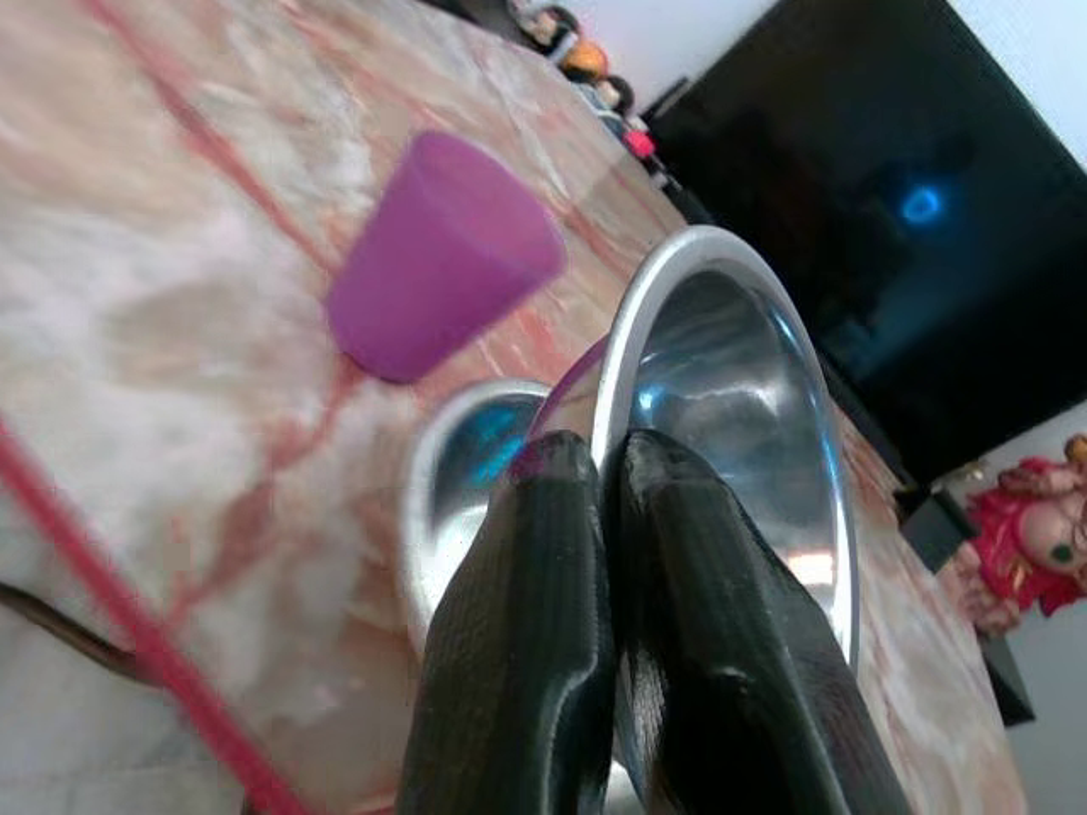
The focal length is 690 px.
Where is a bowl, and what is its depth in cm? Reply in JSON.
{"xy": [707, 364], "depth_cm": 17.7}
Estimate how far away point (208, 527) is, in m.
0.192
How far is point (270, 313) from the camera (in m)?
0.260
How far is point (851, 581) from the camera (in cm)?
18.6
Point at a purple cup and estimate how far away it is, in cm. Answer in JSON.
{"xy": [459, 241], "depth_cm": 23.4}
